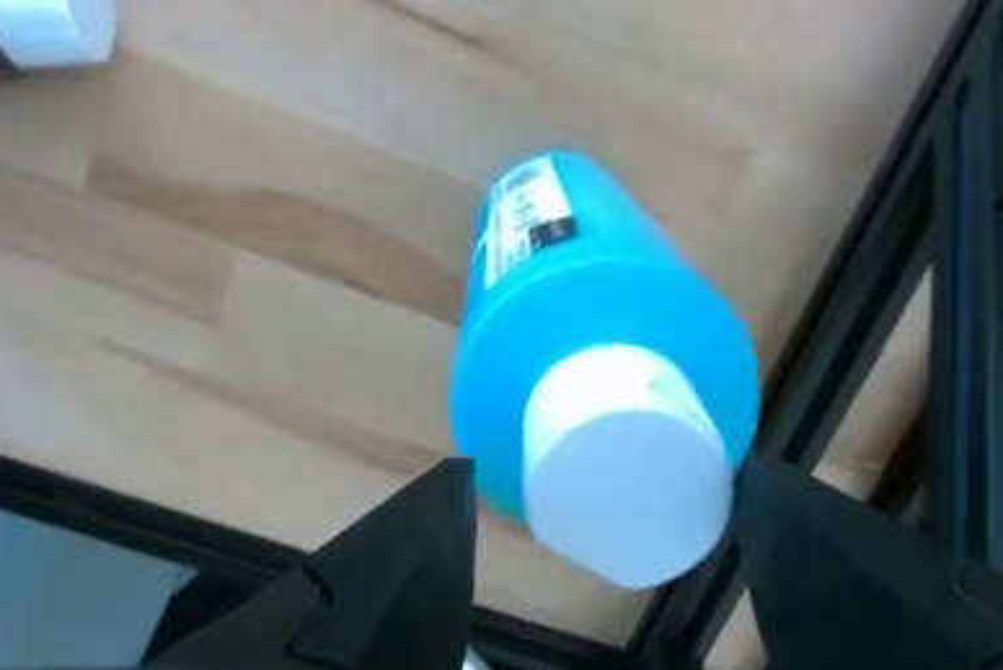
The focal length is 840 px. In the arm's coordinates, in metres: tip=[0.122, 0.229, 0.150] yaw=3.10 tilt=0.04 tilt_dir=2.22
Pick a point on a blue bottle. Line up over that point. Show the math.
Blue bottle: pixel (606, 371)
Spot straight below the gripper: (627, 497)
Offset right in the image: about -0.003 m
Offset up in the image: about 0.014 m
Image right, in the arm's axes = (cos(yaw), sin(yaw)) = (cos(3.10), sin(3.10)) = (-0.999, 0.042)
Image up, in the arm's axes = (-sin(yaw), cos(yaw)) = (-0.042, -0.999)
Move = offset right * image right + offset up * image up = -0.003 * (-0.999, 0.042) + 0.014 * (-0.042, -0.999) = (0.002, -0.014) m
Goal = tip + move = (0.122, 0.229) + (0.002, -0.014) = (0.124, 0.215) m
Length of the move = sqrt(0.002^2 + (-0.014)^2) = 0.014 m
Lined up before the move (within 0.02 m)? 0.014 < 0.02, so yes
